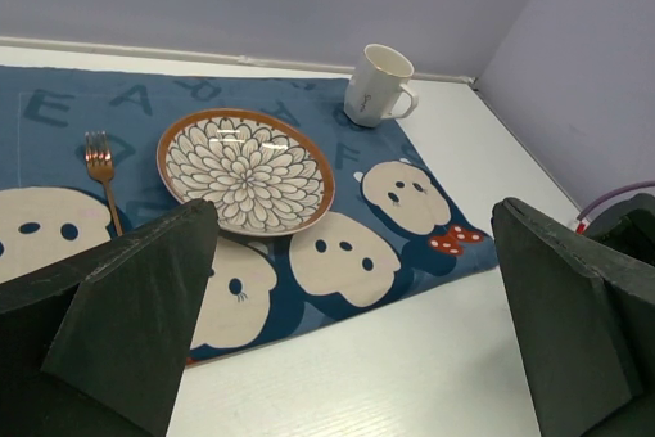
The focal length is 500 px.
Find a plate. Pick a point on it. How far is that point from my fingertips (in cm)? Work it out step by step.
Where the fingertips would meet: pixel (355, 206), depth ≈ 14.9 cm
Plate: pixel (240, 160), depth ≈ 61.8 cm
Forward = object depth - fingertip depth = 61.8 - 14.9 = 46.9 cm
Right of the fingertips ≈ -15.9 cm
Down from the fingertips ≈ -0.6 cm
Total distance = √(forward² + right² + down²) = √(46.9² + (-15.9)² + (-0.6)²) = 49.5 cm
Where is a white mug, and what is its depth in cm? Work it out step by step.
Position in the image: (380, 76)
Edge pixels: (370, 126), (399, 53)
Span in pixels = √((399 - 370)² + (126 - 53)²) = 79 px
Physical span ≈ 12.1 cm
Distance from the camera = focal length × physical span / span in pixels = 500 × 12.1 / 79 = 76.6 cm
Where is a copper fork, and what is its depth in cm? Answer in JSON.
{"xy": [98, 153], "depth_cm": 54.0}
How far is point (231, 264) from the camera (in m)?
0.512
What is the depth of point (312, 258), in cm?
56.0
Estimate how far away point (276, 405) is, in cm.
42.5
